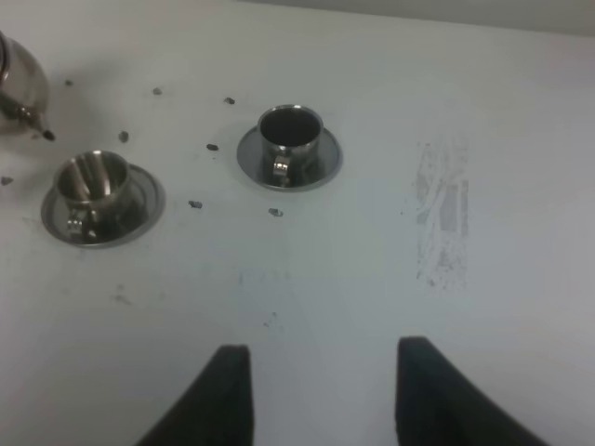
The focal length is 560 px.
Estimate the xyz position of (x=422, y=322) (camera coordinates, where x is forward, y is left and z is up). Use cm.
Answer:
(41.2, -9.3, -7.0)

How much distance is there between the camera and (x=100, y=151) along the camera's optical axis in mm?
466

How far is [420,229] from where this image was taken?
0.47m

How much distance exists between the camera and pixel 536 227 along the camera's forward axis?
1.546ft

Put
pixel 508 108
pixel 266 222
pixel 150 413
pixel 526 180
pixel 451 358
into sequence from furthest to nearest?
pixel 508 108
pixel 526 180
pixel 266 222
pixel 451 358
pixel 150 413

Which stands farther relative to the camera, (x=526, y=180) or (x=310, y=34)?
(x=310, y=34)

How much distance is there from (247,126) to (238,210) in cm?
11.0

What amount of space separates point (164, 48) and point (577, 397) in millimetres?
531

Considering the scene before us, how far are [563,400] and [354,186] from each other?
0.23 metres

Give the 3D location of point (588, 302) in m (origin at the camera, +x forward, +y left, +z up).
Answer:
(0.424, -0.219, -0.057)

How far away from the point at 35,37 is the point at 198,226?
1.168 feet

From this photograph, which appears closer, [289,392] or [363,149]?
[289,392]

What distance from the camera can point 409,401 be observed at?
0.11 meters

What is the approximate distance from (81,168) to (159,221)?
75mm

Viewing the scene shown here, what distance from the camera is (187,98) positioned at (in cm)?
58.0

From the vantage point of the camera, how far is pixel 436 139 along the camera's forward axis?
0.54 metres

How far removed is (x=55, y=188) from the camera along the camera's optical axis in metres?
0.45

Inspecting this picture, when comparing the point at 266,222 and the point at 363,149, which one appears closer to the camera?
the point at 266,222

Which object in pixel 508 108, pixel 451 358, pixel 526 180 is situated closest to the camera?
pixel 451 358

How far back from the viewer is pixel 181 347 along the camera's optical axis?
39.8cm

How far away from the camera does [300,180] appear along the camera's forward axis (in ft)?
1.62

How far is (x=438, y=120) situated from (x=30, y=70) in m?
0.37

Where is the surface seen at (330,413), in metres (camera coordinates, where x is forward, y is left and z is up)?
(0.368, -0.023, -0.122)
